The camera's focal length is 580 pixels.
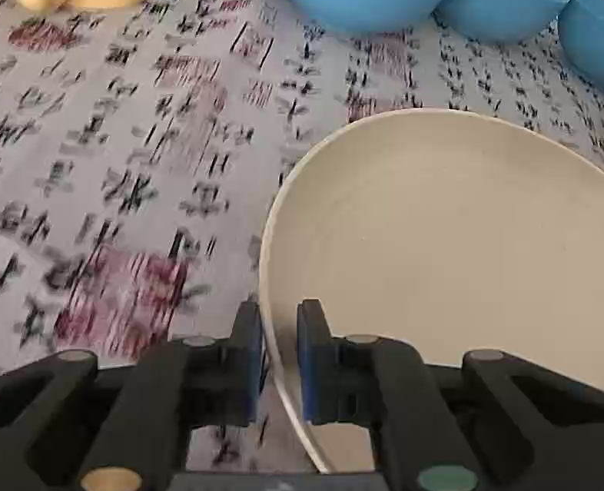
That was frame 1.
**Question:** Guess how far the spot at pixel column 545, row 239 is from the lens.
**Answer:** Depth: 232 millimeters.

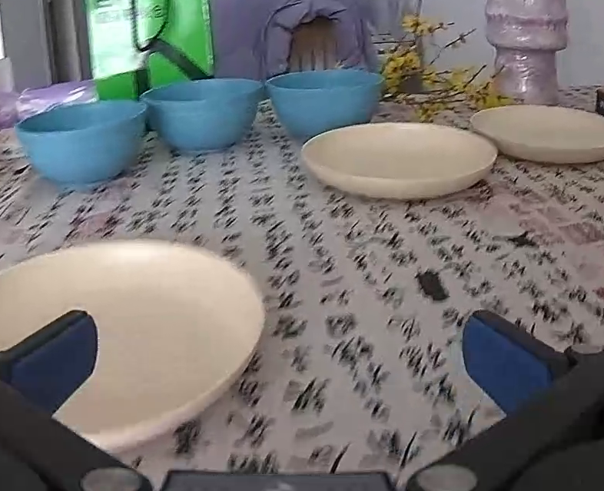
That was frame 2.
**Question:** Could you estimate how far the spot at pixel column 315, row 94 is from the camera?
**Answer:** Roughly 632 millimeters from the viewpoint.

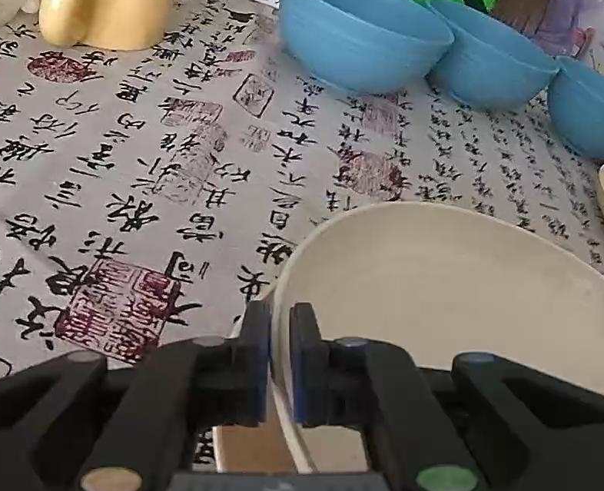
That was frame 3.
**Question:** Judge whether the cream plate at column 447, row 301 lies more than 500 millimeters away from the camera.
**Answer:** No.

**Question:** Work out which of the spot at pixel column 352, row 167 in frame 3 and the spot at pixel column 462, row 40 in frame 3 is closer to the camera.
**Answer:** The spot at pixel column 352, row 167 in frame 3, by the look of it.

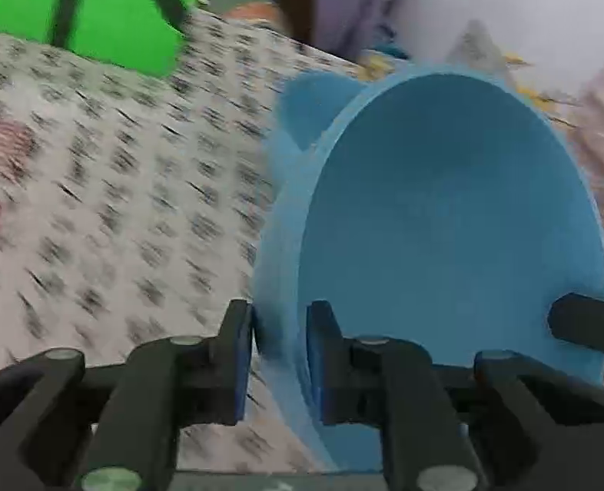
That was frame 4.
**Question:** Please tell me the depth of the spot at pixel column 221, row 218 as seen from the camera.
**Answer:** 408 millimeters or so.

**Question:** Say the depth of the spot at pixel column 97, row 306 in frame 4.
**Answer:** Maybe 324 millimeters.

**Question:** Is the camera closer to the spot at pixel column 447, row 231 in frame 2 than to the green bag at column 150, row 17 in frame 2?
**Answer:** Yes.

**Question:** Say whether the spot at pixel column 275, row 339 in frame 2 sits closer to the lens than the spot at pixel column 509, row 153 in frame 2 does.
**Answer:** Yes.

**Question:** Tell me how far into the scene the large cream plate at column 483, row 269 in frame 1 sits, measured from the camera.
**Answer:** It's about 221 millimeters away.

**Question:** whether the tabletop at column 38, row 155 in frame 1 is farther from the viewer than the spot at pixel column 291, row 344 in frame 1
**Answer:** Yes.

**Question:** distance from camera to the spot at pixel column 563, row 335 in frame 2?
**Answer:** Close to 312 millimeters.

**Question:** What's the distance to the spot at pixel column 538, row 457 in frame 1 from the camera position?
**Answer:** 65 millimeters or so.

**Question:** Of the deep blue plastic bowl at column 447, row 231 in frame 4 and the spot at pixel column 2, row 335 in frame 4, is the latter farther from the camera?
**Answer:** Yes.

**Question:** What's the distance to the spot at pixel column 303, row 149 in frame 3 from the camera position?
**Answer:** Looks like 351 millimeters.

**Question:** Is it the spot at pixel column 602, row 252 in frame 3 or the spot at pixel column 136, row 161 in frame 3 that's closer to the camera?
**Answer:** The nearer one is the spot at pixel column 136, row 161 in frame 3.

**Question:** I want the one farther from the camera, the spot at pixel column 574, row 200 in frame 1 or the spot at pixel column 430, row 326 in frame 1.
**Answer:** The spot at pixel column 574, row 200 in frame 1 is the more distant one.

